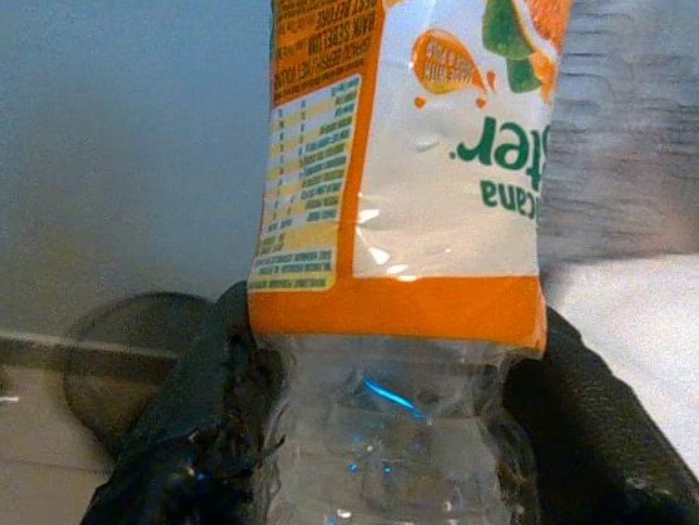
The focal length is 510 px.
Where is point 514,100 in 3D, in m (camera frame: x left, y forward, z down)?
(-0.022, 0.068, -0.022)

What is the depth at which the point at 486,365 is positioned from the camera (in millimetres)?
68

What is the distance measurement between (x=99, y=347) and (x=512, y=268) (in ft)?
3.124

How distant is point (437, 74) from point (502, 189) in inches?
0.68

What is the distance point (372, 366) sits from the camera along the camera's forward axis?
0.222 feet

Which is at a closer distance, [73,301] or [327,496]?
[327,496]

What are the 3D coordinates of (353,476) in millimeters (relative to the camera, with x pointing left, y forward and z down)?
(-1, 75, 32)

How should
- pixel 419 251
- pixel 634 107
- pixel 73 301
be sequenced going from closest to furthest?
pixel 419 251 → pixel 634 107 → pixel 73 301

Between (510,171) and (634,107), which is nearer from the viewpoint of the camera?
(510,171)

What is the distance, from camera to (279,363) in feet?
0.244

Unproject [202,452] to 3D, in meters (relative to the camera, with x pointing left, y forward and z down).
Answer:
(0.017, 0.060, 0.023)

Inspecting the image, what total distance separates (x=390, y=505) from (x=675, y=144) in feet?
1.338

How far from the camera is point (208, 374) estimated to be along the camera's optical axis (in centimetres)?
6.7

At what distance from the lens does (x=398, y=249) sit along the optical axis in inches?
2.51

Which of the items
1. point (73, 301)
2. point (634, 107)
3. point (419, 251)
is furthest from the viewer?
point (73, 301)

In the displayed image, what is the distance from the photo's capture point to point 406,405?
70 mm

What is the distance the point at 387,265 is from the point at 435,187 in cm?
1.2

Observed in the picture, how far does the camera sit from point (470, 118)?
0.067 meters

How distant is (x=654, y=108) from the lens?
36.9 centimetres

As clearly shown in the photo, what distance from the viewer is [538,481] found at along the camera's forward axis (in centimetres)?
7.2

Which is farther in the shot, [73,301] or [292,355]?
[73,301]

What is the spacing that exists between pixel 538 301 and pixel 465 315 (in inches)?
0.48

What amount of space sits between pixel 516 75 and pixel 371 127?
0.021m
